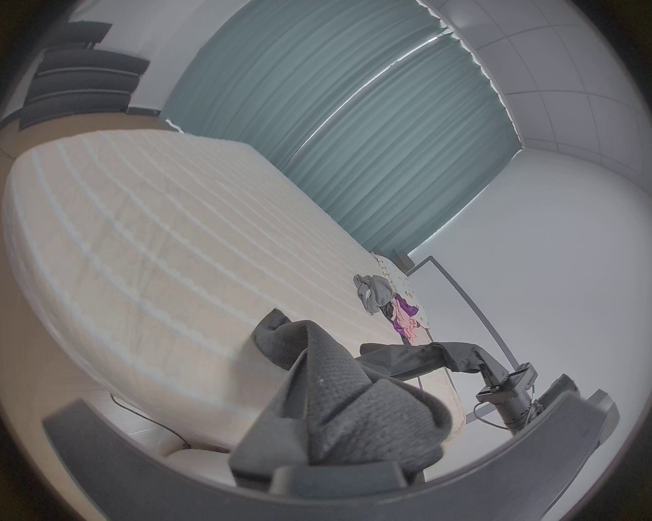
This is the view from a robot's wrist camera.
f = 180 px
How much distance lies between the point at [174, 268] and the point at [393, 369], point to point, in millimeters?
370 mm.

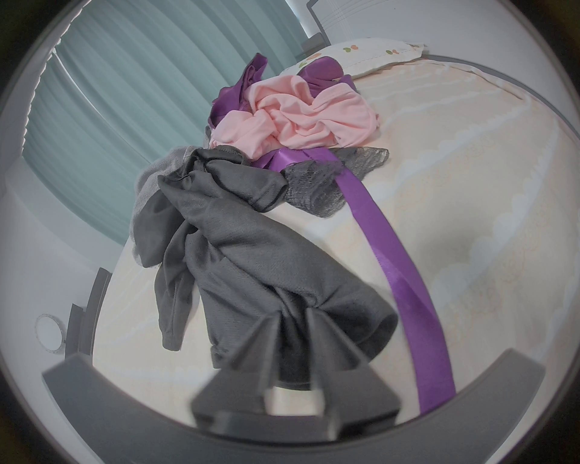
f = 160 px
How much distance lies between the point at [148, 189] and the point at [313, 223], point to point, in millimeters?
292 mm.

